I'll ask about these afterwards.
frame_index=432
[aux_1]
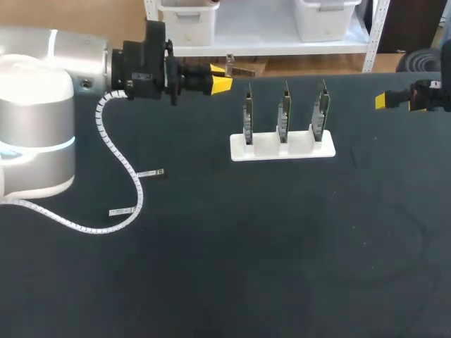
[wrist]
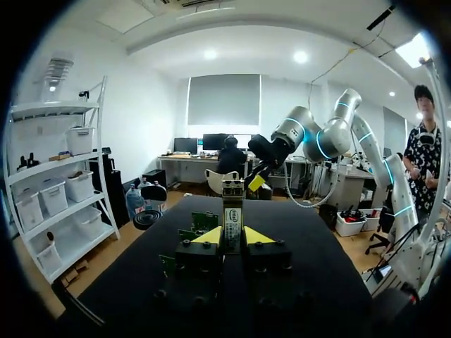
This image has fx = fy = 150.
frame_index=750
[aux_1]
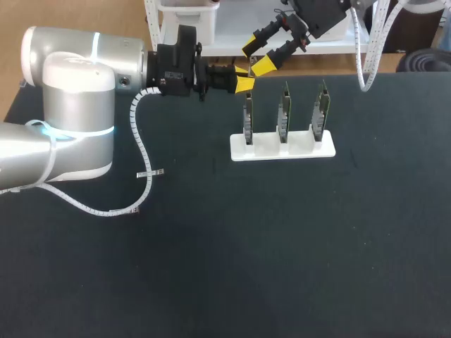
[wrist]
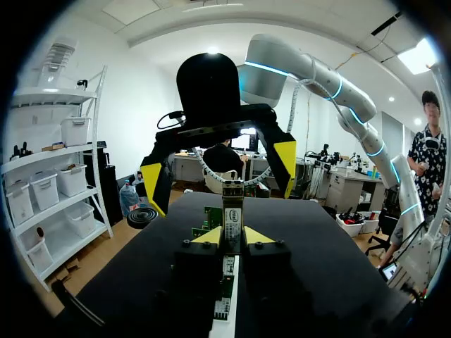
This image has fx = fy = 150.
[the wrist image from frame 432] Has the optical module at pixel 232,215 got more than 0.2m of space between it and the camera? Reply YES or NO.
NO
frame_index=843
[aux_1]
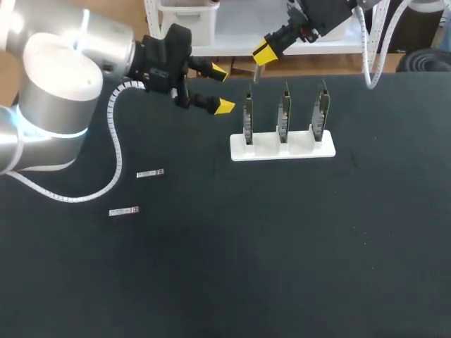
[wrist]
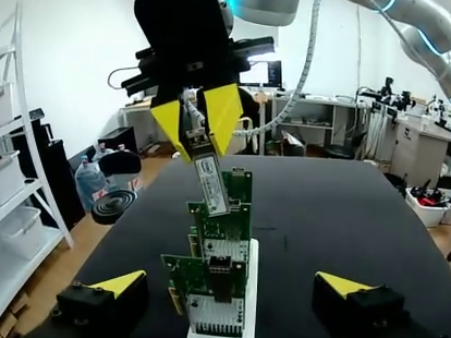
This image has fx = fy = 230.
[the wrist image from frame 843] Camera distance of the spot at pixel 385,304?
I'd estimate 0.06m.
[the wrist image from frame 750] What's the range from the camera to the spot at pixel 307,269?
Approximately 0.26m.
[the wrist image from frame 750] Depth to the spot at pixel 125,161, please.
1.90m.
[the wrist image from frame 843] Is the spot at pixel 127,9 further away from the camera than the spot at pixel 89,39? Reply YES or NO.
YES
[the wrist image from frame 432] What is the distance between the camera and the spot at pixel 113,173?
It's about 1.37m away.
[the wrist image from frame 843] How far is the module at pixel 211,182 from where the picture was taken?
Close to 0.14m.
